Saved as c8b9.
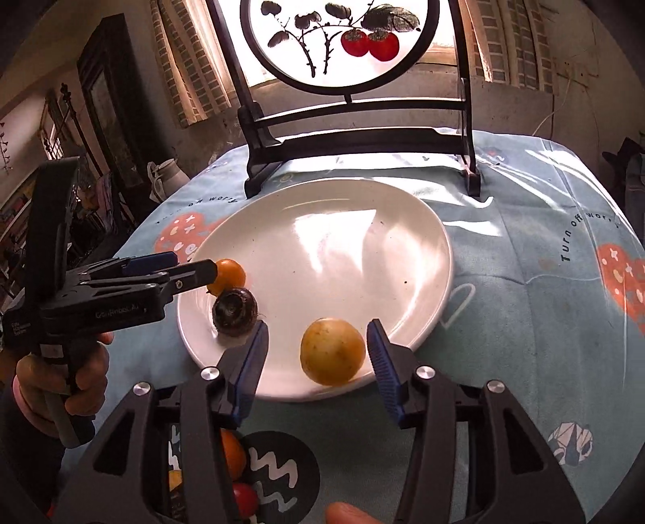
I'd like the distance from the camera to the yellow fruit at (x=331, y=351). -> 12.0cm
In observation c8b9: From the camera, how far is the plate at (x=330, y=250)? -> 24.8cm
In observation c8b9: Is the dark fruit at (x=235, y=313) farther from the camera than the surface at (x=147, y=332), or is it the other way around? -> the surface at (x=147, y=332)
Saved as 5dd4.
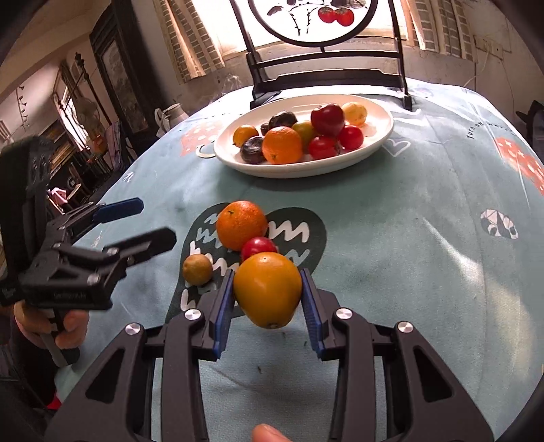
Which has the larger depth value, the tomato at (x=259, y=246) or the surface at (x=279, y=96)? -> the surface at (x=279, y=96)
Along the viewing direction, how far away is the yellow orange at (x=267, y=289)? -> 9.5cm
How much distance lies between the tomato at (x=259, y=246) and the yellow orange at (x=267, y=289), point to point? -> 5.8cm
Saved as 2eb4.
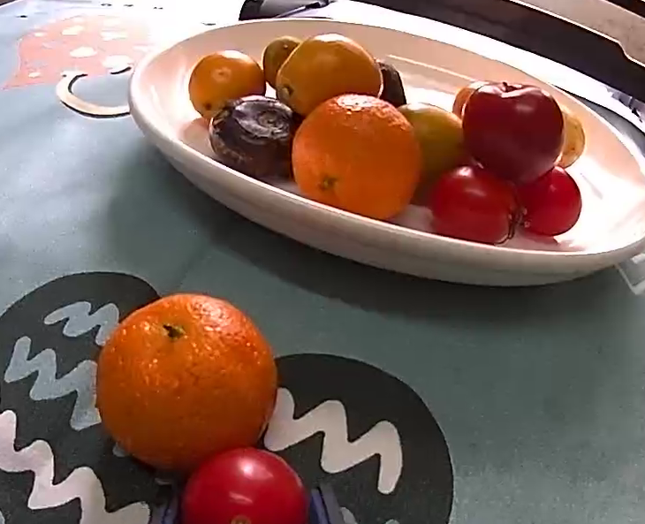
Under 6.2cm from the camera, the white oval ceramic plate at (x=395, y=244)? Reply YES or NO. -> NO
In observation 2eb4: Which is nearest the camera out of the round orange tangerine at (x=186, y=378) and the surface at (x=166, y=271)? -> the round orange tangerine at (x=186, y=378)
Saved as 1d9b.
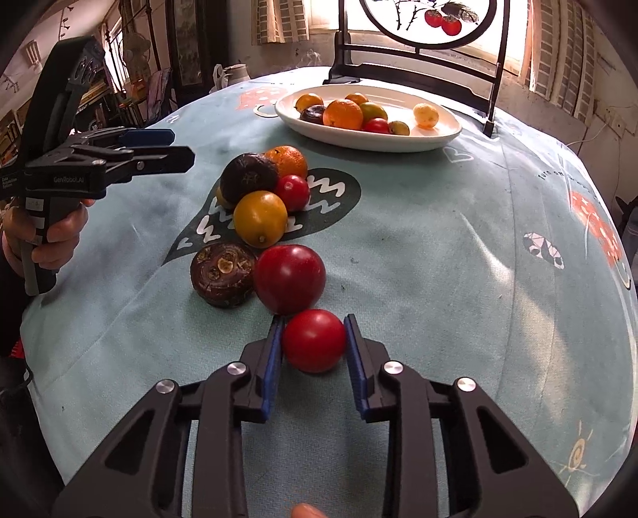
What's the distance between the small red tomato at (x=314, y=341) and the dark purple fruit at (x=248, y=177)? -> 11.2cm
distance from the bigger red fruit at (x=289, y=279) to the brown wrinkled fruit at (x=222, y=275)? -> 4.6cm
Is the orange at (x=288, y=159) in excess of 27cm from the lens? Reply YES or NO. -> NO
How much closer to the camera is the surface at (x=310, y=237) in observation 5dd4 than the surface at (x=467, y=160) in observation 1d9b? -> 7.2cm
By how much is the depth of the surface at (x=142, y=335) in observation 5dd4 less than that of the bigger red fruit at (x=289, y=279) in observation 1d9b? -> 5.4cm
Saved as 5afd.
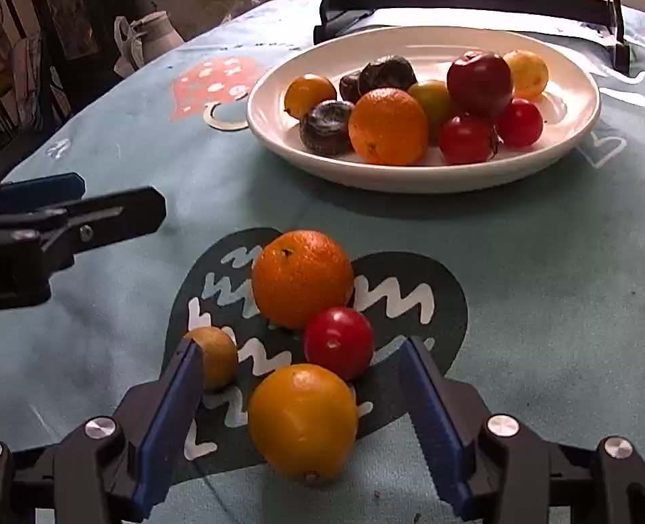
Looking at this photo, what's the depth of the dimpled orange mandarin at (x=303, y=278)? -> 16.6cm
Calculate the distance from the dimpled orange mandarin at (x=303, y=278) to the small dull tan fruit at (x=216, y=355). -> 4.7cm
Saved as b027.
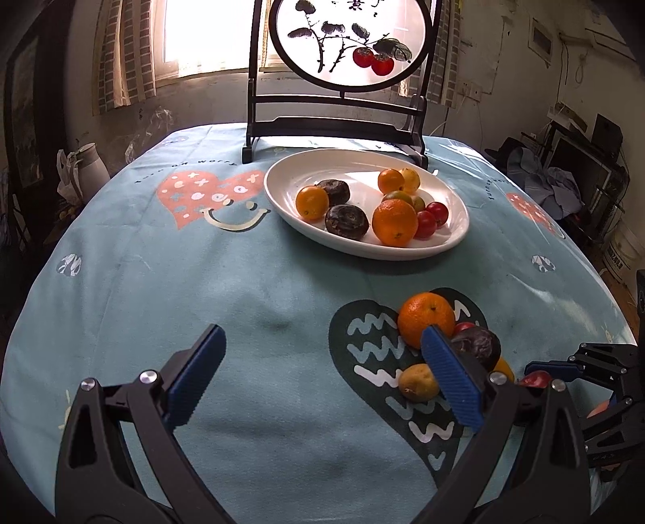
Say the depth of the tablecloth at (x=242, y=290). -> 19.2cm
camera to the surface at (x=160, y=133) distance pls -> 76.3cm
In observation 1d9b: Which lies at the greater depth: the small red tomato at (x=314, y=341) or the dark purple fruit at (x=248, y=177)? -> the dark purple fruit
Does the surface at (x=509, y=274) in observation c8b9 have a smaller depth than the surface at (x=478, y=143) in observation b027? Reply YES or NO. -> YES
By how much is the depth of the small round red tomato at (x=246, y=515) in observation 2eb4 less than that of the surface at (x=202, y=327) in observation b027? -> 6.7cm
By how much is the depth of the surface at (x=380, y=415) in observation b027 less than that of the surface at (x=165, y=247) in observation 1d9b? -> 4.2cm
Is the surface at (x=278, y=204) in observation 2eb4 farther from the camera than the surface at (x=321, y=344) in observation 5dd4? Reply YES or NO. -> YES
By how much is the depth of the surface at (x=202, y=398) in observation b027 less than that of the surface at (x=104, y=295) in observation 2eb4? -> 3.9cm
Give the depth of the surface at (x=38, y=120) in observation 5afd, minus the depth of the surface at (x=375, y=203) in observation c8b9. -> 123.5cm
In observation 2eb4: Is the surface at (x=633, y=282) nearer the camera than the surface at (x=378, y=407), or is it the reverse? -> the surface at (x=378, y=407)
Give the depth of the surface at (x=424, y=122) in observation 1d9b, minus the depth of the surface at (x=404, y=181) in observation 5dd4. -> 9.7cm
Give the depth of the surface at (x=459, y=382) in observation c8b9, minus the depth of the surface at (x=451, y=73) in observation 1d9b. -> -55.5cm
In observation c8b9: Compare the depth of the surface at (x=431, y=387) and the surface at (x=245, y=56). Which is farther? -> the surface at (x=245, y=56)
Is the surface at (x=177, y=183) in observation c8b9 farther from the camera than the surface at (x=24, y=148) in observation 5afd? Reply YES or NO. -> NO
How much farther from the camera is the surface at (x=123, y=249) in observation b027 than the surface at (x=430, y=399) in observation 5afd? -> 10.7cm
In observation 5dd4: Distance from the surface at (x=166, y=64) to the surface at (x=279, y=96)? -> 125.7cm
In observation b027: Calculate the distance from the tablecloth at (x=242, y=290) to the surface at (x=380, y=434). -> 14.8cm
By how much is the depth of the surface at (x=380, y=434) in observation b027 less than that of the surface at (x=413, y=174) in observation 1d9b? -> 9.6cm
